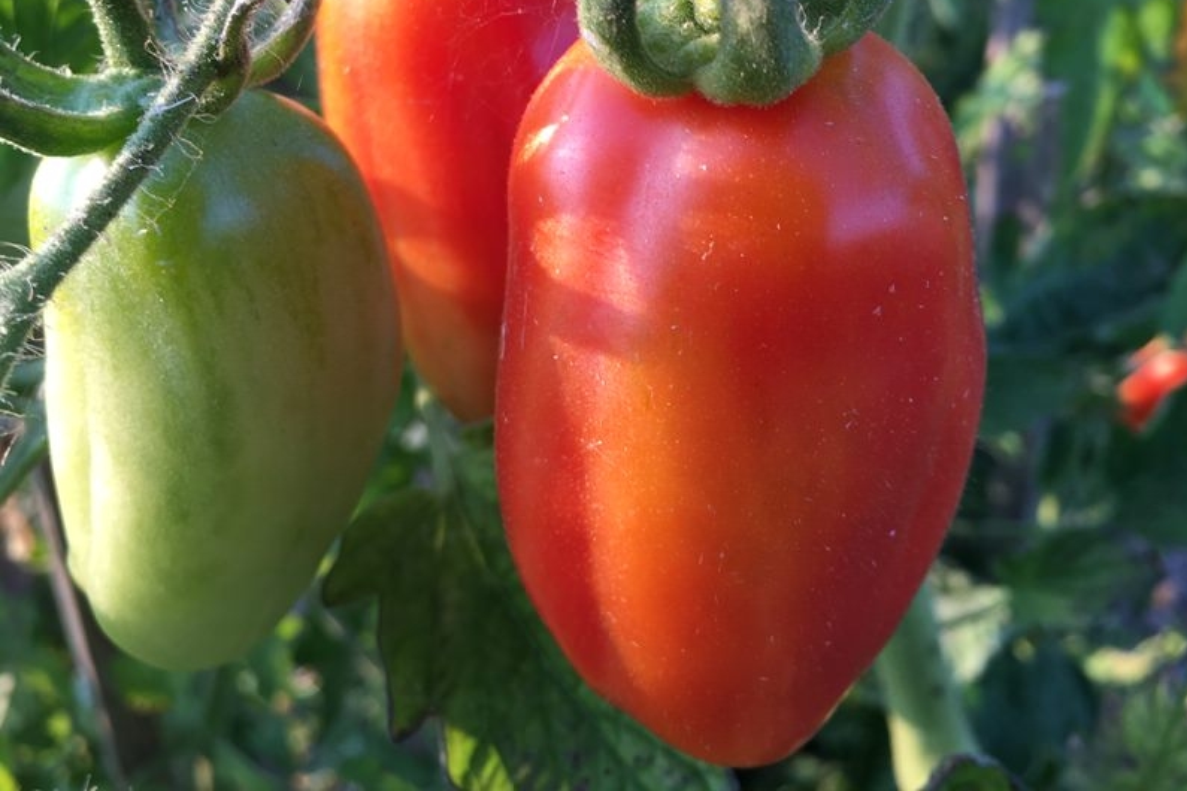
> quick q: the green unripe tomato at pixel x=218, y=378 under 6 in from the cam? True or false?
false
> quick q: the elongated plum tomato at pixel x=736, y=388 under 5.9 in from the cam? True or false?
false
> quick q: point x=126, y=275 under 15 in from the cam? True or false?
true
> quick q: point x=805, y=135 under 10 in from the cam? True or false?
true
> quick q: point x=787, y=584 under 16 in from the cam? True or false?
true
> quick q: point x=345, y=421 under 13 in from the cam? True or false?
true
